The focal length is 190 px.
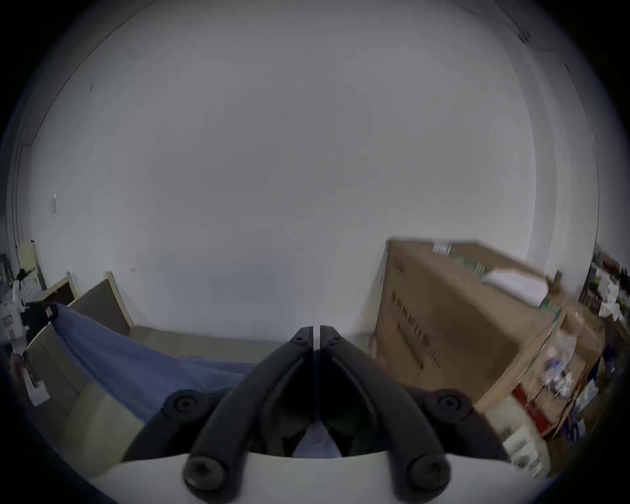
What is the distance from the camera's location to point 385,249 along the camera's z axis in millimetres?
719

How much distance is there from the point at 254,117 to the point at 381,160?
0.48 m

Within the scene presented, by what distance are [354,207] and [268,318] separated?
597 millimetres

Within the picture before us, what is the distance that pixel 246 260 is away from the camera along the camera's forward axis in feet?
2.28

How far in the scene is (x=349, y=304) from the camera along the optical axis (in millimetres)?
795

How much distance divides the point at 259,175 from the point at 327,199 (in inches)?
9.98

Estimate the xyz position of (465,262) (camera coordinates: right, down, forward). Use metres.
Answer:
(0.499, 0.034, 0.487)

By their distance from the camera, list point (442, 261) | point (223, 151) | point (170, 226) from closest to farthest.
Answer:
point (442, 261) → point (223, 151) → point (170, 226)

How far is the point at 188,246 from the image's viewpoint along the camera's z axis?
65.8 centimetres

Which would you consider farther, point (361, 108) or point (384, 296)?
point (384, 296)

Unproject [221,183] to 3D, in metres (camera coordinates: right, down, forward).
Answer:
(-0.340, -0.248, 0.593)

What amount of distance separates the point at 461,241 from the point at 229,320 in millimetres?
1172

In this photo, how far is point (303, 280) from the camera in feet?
2.43

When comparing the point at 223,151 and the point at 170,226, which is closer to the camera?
the point at 223,151

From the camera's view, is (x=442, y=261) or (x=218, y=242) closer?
(x=442, y=261)

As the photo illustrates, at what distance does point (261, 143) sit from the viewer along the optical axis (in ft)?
1.84

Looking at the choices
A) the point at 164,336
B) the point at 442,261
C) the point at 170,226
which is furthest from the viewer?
the point at 164,336

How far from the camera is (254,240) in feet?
2.21

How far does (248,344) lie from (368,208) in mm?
804

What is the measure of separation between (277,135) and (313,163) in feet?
0.54

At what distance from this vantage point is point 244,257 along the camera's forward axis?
69.2cm

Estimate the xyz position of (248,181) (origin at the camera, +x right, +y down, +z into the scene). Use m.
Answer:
(-0.235, -0.250, 0.601)

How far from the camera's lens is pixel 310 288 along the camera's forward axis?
75.5cm
